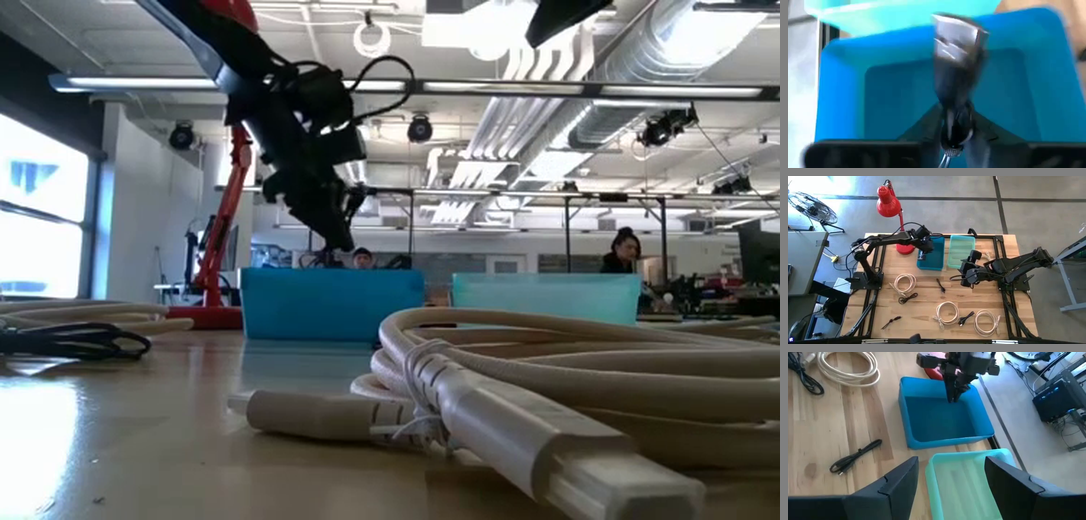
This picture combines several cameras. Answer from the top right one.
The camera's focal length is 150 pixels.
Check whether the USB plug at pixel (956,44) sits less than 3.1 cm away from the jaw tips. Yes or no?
No

